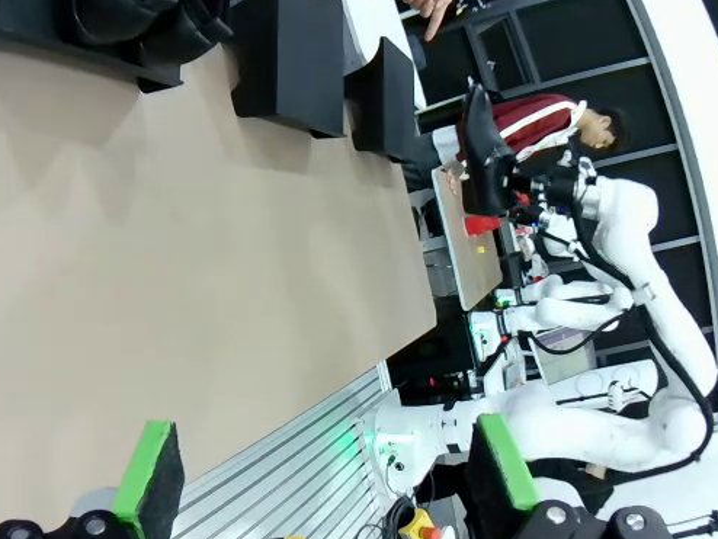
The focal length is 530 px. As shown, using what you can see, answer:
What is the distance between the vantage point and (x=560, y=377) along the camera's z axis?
3040 millimetres

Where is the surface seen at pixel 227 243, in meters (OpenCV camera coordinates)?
(-0.153, -0.031, 0.602)

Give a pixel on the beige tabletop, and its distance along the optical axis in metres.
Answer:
[128, 278], 0.450 metres

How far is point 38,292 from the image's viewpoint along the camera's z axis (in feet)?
1.168

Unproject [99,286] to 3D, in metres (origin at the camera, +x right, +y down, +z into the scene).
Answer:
(-0.223, 0.014, 0.417)

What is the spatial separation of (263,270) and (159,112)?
0.235 m

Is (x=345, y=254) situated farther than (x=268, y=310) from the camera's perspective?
Yes

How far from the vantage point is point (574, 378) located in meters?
3.027

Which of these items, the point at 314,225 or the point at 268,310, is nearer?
the point at 268,310

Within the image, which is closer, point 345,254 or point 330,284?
point 330,284

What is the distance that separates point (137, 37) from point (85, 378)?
293 mm

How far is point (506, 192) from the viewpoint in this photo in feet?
3.388

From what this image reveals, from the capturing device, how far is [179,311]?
1.648 feet

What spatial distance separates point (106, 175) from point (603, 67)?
451.2 centimetres

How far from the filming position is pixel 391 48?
3.462 feet

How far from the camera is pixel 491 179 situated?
101.0 cm

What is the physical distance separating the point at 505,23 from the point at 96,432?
4811 mm

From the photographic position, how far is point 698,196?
360.0 cm
